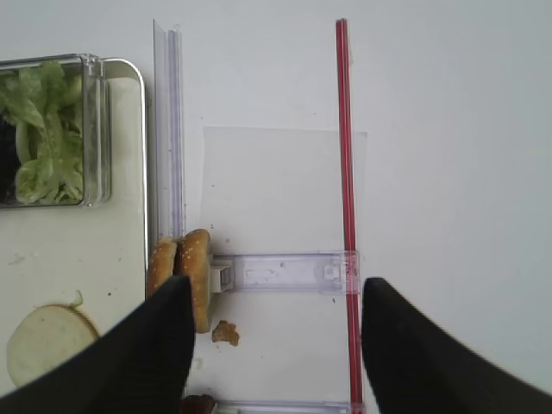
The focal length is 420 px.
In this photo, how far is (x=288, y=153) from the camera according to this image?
0.399m

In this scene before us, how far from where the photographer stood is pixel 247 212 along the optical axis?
0.400 metres

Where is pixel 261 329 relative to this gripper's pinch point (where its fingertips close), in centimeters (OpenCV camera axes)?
(-1.5, 9.3, 27.3)

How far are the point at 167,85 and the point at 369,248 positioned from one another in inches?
9.86

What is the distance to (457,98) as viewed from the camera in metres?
0.382

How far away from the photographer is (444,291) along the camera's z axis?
37.4 cm

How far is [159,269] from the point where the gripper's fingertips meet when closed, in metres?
0.215

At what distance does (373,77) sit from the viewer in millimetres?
392

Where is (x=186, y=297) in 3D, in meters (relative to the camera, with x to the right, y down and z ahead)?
(-0.023, 0.026, 0.108)

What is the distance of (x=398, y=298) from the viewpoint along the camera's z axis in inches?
4.01

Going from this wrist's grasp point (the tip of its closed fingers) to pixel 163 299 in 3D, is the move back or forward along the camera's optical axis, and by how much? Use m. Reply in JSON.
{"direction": "back", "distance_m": 0.019}

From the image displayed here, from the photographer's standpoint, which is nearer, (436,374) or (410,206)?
(436,374)

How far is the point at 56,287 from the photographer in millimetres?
419

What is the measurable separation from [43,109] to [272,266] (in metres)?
0.246

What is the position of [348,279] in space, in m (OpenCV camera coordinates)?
(0.064, 0.078, 0.385)

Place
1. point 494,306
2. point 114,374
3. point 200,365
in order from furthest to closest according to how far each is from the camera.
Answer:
point 200,365
point 494,306
point 114,374

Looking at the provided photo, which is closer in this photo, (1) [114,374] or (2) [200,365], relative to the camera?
(1) [114,374]

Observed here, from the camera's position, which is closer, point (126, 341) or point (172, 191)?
point (126, 341)

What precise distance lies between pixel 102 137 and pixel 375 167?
25.9cm

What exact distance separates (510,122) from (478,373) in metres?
0.360

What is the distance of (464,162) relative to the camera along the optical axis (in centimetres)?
37.8

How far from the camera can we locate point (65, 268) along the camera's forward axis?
1.375ft

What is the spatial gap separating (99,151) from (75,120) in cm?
3.4

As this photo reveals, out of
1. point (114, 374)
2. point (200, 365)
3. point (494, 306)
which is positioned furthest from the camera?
point (200, 365)

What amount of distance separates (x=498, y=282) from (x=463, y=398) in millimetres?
348

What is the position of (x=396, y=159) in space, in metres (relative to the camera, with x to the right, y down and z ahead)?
(0.108, -0.032, 0.386)

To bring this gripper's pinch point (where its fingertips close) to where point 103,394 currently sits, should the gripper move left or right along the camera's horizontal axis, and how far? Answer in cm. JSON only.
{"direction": "left", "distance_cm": 2.7}
